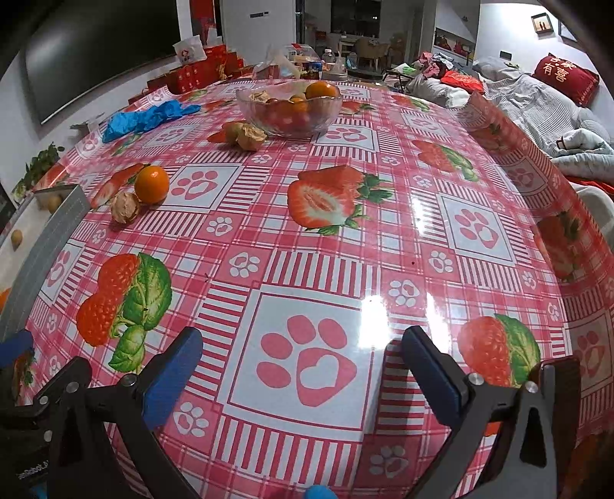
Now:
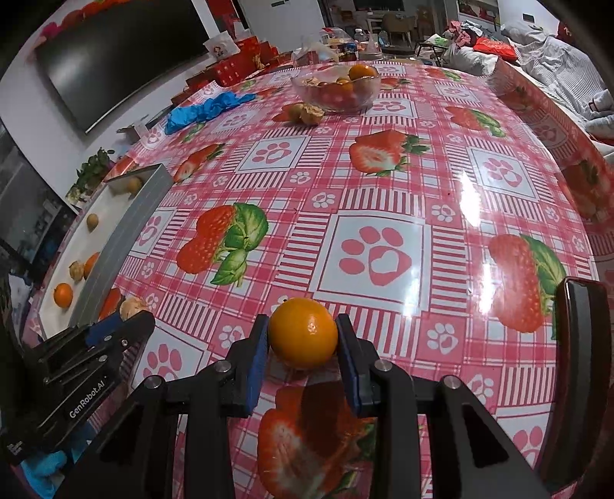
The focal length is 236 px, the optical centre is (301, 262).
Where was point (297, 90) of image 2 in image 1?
[241, 105]
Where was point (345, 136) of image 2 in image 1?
[287, 169]
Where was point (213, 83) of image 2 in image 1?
[164, 88]
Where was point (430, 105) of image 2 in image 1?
[395, 137]
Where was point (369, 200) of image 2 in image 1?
[305, 272]
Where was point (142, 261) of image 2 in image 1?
[48, 310]
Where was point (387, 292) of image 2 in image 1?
[319, 415]
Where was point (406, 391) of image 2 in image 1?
on the gripper
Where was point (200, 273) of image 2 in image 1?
[98, 347]
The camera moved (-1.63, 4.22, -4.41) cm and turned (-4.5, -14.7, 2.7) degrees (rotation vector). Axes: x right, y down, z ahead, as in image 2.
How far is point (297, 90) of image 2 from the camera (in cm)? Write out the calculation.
In image 1: (241, 105)
Lens distortion: too large to triangulate
Depth ~ 26.5 cm
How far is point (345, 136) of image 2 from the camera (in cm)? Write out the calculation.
In image 1: (287, 169)
Lens distortion: too large to triangulate
Depth ~ 23.6 cm
